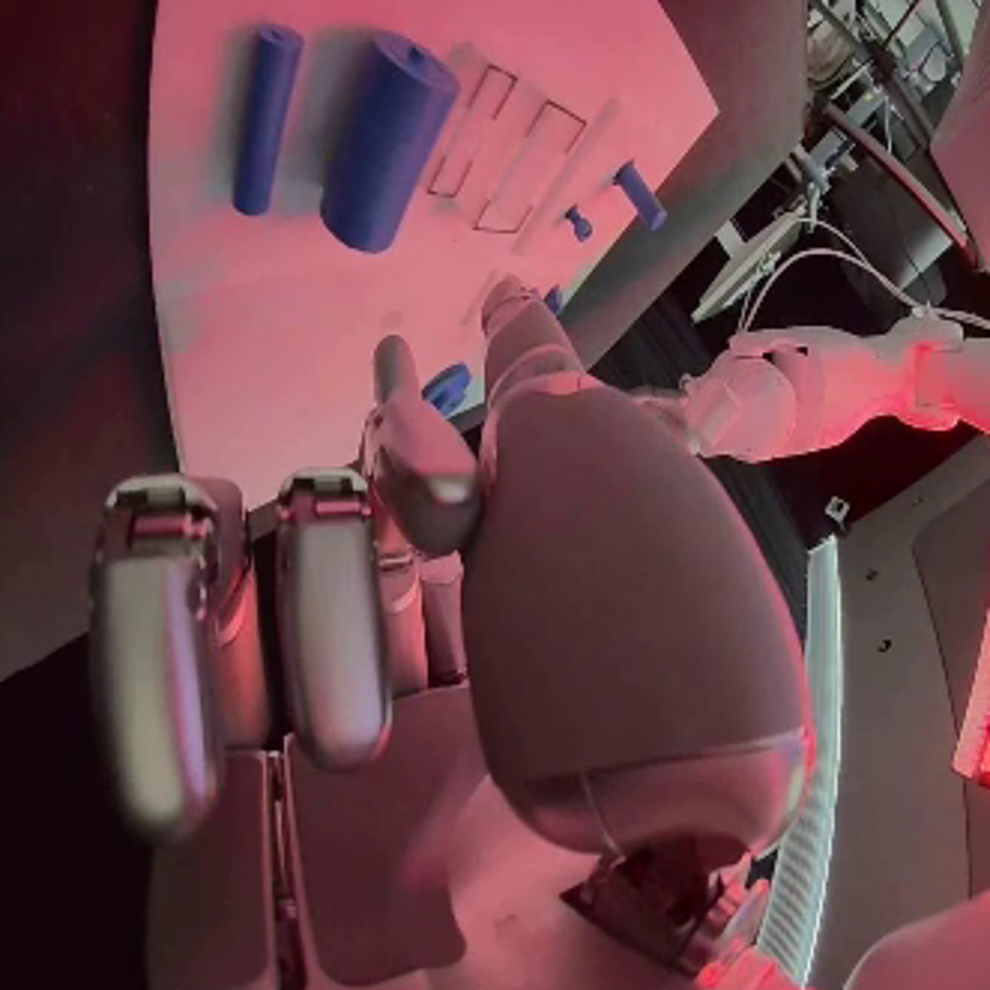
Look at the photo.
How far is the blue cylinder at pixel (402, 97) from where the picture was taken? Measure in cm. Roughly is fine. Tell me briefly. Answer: From the lens, the blue cylinder at pixel (402, 97) is about 11 cm away.
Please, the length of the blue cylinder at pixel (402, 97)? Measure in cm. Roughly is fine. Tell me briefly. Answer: Along its longest axis, the blue cylinder at pixel (402, 97) measures 6 cm.
